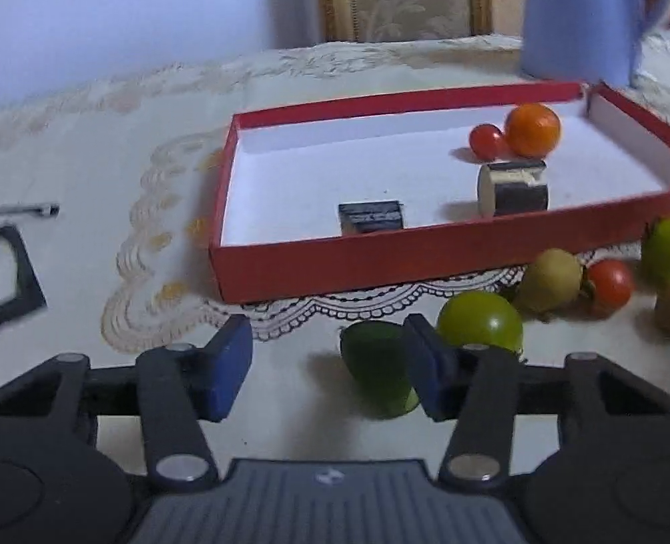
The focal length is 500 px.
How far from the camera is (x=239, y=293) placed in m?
0.235

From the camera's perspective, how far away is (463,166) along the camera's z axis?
337mm

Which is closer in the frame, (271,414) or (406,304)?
(271,414)

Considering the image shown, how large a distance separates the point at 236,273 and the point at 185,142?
243mm

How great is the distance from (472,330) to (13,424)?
0.153 meters

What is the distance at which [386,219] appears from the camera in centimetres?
23.0

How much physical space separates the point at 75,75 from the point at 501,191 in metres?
0.925

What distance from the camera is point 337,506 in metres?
0.058

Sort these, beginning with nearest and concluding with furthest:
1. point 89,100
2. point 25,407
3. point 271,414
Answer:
point 25,407 < point 271,414 < point 89,100

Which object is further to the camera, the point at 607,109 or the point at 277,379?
the point at 607,109

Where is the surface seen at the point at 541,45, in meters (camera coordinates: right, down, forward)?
(0.239, -0.252, 0.491)

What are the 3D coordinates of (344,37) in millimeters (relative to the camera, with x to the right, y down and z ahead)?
(20, -459, 899)

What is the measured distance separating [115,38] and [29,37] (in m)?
0.184

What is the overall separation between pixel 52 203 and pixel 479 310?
33.2 centimetres

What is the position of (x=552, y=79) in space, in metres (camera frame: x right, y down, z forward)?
(0.250, -0.213, 0.498)

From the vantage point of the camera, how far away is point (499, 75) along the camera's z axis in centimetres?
52.6

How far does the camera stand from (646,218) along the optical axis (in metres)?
0.236

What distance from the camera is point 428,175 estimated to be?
32.9cm

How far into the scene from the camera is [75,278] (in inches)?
10.56

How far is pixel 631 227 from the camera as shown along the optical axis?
23.8 centimetres

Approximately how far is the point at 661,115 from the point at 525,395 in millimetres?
454

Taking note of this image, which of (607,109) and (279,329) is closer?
(279,329)

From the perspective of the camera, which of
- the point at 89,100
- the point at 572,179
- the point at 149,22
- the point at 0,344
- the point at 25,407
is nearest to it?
the point at 25,407
